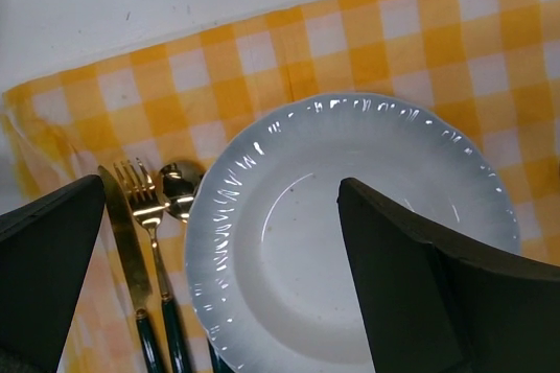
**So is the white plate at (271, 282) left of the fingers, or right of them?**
right

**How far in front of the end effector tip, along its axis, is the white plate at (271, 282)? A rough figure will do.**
~1 in

